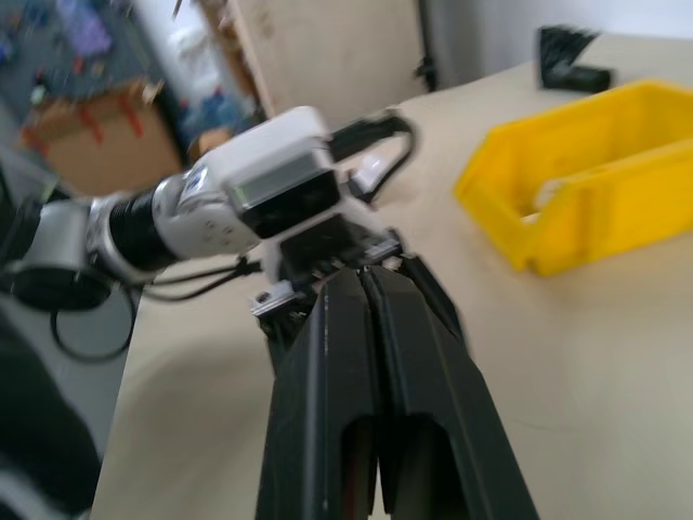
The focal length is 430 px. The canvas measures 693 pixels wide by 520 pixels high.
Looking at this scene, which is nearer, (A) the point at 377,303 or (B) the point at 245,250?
(A) the point at 377,303

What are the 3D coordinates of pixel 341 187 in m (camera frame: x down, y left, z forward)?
(-0.029, -0.001, 0.176)

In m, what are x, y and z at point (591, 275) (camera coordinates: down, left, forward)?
(0.012, -0.179, 0.300)

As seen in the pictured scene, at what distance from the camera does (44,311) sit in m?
0.307

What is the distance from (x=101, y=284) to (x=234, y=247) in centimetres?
10.0

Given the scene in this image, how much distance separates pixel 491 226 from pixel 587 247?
0.222ft

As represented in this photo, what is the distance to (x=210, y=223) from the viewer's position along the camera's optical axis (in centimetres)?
26.7

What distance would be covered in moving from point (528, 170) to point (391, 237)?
0.785 ft

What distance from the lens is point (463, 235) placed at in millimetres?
378

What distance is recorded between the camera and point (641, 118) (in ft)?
1.232

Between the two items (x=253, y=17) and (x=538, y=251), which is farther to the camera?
(x=253, y=17)

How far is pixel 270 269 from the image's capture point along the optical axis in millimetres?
209

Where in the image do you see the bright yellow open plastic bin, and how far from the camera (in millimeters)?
(585, 184), 260 millimeters

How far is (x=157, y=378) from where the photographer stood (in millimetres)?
336

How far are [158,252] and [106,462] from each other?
143 mm

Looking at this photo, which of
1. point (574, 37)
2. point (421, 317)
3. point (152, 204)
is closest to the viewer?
point (421, 317)

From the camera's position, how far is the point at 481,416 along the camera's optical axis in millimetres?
59

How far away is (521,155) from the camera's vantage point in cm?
36.6
